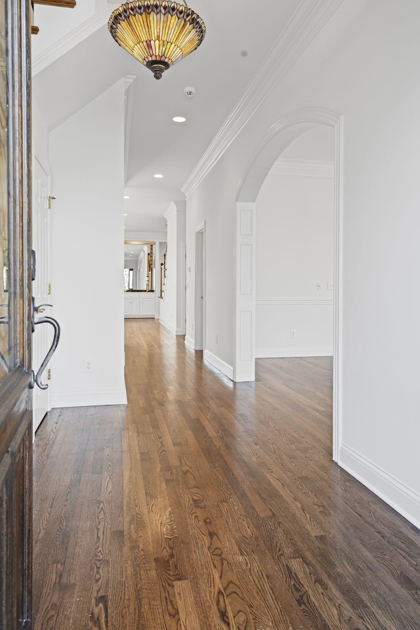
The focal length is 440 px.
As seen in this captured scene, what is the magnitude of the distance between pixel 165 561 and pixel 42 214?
9.15 feet

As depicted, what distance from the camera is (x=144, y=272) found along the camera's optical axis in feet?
51.6

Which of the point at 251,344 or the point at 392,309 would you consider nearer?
the point at 392,309

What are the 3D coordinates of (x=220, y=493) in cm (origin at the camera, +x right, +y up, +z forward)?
(6, -93, 230)

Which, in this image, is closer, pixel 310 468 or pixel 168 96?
pixel 310 468

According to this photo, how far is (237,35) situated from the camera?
3.24 meters

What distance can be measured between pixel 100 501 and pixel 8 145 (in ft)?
5.84

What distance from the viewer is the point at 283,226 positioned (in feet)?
21.8

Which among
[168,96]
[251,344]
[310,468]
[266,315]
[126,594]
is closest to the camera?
[126,594]

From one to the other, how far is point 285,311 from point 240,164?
260cm

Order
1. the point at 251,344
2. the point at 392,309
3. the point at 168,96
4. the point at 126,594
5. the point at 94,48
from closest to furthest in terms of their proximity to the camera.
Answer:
the point at 126,594
the point at 392,309
the point at 94,48
the point at 168,96
the point at 251,344

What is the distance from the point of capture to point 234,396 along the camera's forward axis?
4.38m

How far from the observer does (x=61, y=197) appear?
154 inches

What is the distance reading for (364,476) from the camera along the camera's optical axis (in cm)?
240

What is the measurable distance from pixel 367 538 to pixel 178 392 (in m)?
2.85

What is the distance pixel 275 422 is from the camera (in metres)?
3.51

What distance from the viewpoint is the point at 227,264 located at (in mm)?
5469

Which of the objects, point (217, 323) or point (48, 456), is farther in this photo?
point (217, 323)

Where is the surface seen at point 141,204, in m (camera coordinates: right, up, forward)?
(-1.52, 2.46, 9.85)

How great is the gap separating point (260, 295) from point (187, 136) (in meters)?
2.47

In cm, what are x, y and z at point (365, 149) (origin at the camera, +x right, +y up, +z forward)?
(84, 90, 241)

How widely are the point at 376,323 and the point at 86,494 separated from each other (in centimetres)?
174

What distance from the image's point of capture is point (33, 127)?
10.1ft
